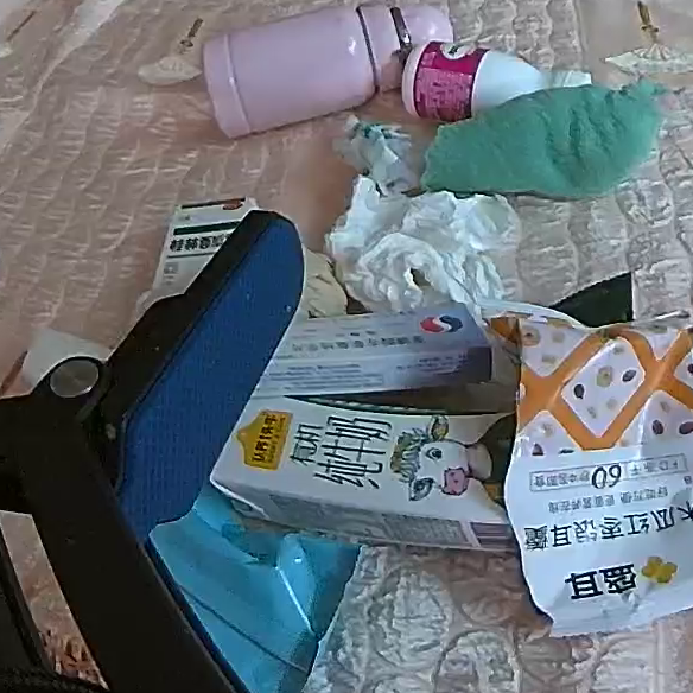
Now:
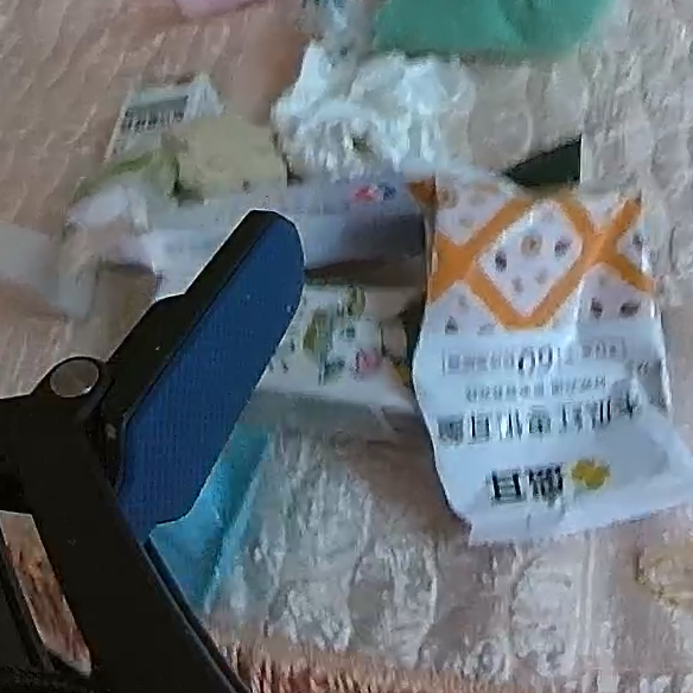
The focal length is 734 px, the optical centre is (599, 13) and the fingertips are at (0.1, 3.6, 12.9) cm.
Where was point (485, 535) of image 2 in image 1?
[566, 629]
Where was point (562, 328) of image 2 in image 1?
[629, 447]
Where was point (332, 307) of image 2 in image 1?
[417, 433]
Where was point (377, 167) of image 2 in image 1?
[436, 298]
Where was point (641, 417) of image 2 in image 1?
out of view
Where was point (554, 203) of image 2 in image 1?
[623, 339]
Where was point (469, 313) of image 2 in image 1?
[552, 438]
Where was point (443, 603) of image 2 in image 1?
[526, 689]
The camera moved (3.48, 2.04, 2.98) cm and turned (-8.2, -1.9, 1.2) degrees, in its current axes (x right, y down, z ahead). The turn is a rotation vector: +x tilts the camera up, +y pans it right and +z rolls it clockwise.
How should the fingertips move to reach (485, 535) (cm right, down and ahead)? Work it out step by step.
Match in image 1: (566, 629)
Lens distortion: too large to triangulate
Depth by eye ≈ 18.2 cm
Right of the camera ≈ -3.5 cm
Down from the camera ≈ 16.1 cm
Offset = (right, down, depth) − fingertips = (-3.5, 16.1, 18.2) − (0.1, 3.6, 12.9) = (-3.6, 12.5, 5.3) cm
Is that point where the fingertips would close? no
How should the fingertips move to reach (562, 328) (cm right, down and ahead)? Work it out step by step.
Match in image 1: (629, 447)
Lens distortion: too large to triangulate
Depth by eye ≈ 22.5 cm
Right of the camera ≈ -1.2 cm
Down from the camera ≈ 10.4 cm
Offset = (right, down, depth) − fingertips = (-1.2, 10.4, 22.5) − (0.1, 3.6, 12.9) = (-1.3, 6.8, 9.6) cm
Is that point where the fingertips would close? no
